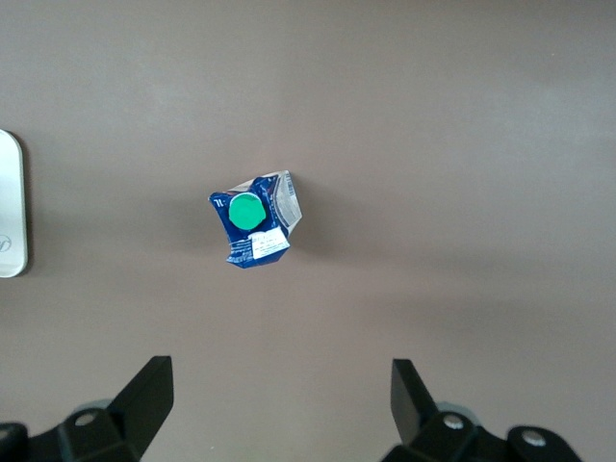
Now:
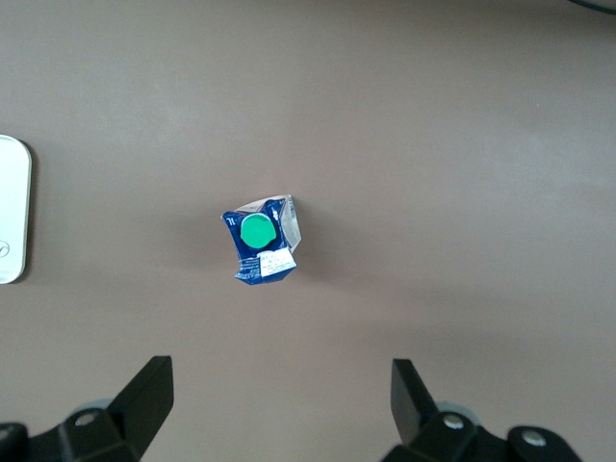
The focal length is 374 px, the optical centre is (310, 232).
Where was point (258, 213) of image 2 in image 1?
[246, 192]
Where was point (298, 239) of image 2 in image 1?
[298, 216]
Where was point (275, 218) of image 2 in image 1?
[265, 196]
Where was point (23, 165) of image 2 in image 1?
[13, 156]
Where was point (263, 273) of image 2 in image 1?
[255, 256]
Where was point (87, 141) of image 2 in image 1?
[74, 127]
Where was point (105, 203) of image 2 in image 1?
[99, 191]
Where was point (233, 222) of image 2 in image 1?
[221, 204]
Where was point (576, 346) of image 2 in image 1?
[598, 314]
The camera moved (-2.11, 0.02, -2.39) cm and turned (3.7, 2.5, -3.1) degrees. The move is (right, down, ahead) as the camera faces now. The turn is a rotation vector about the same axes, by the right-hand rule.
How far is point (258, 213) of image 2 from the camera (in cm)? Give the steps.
Same point in image 1: (246, 192)
Lens distortion: small
With the camera's turn undone = (246, 192) rotated by (-3.7, -2.5, 3.1) degrees = (231, 212)
Parallax in x = 231 - 258 = -27 px
Pixels from centre = 231 - 310 = -79 px
Depth = (focal length × move right - pixels from centre × move ahead) / parallax = (374 × (-2.11) - (-79) × (-2.39)) / (-27) = (-789.14 - 188.81) / (-27) = -977.95 / (-27) = 36.2 cm
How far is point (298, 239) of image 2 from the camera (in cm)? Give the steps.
Same point in image 1: (298, 216)
Lens distortion: small
With the camera's turn undone = (298, 216) rotated by (-3.7, -2.5, 3.1) degrees = (282, 239)
Parallax in x = 282 - 298 = -16 px
Pixels from centre = 282 - 310 = -28 px
Depth = (focal length × move right - pixels from centre × move ahead) / parallax = (374 × (-2.11) - (-28) × (-2.39)) / (-16) = (-789.14 - 66.92) / (-16) = -856.06 / (-16) = 53.5 cm
